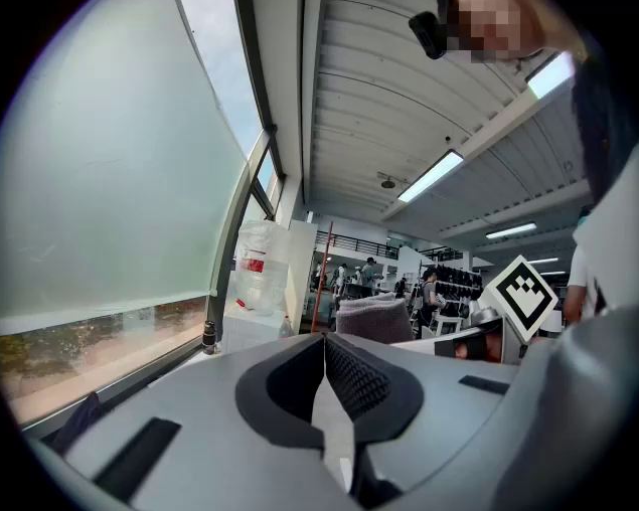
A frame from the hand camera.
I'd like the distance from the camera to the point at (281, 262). 74.9 centimeters.
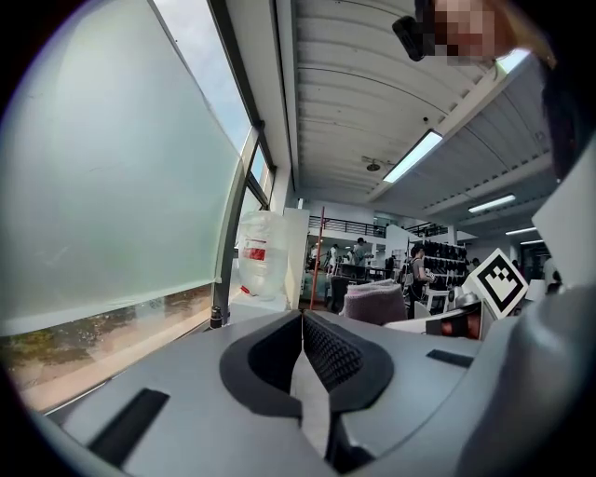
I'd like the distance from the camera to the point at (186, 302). 85.4 centimeters.
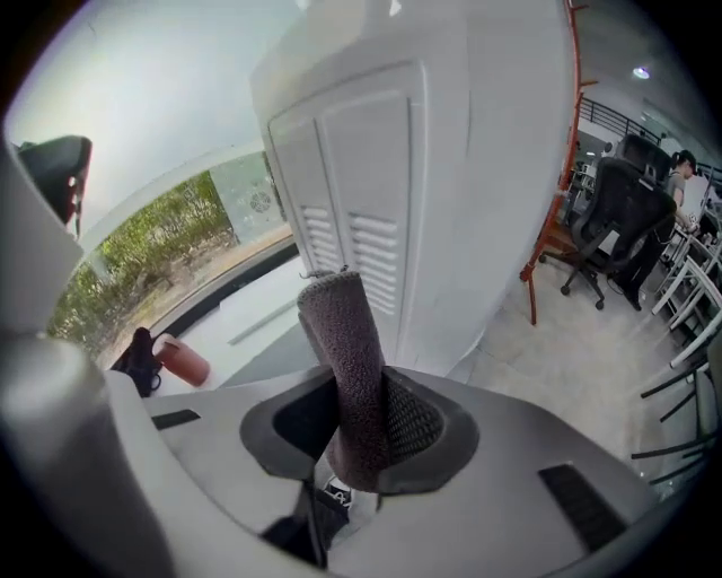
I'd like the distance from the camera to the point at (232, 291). 50.5 centimeters.
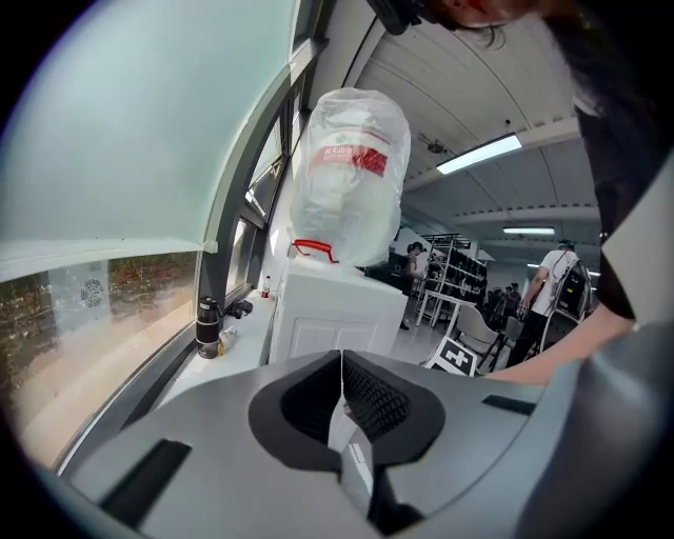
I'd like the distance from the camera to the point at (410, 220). 428.6 centimeters.
